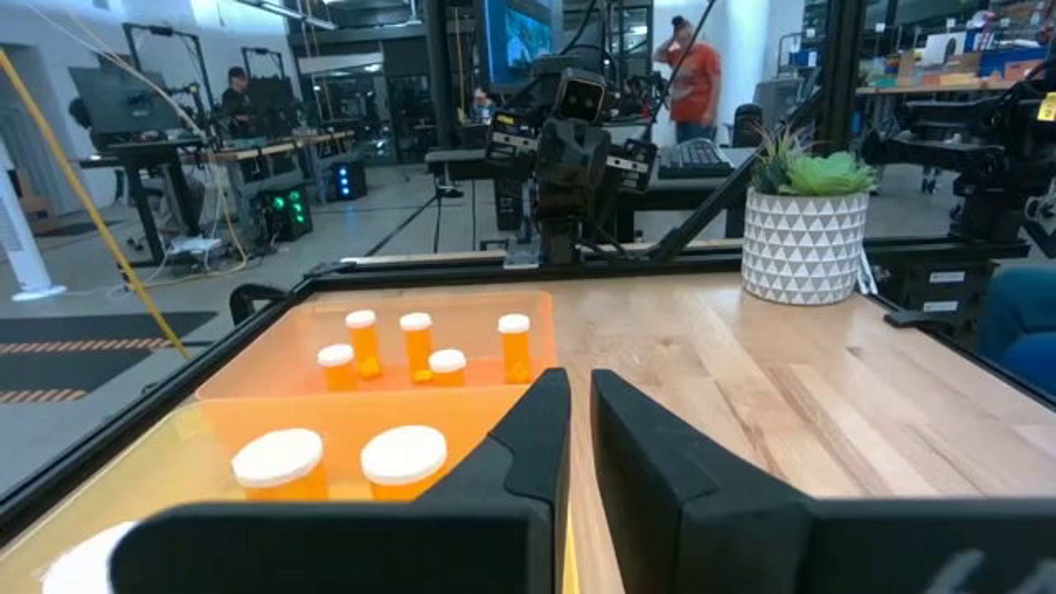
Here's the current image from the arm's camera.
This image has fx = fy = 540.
Q1. How wide must the gripper open to fit around the white cap located at 405,452? Round it.
A1. 4 centimetres

Q2. I'm trying to tell which is farther from the camera, the white cap located at 405,452 or the small bottle located at 360,320.
A2. The small bottle

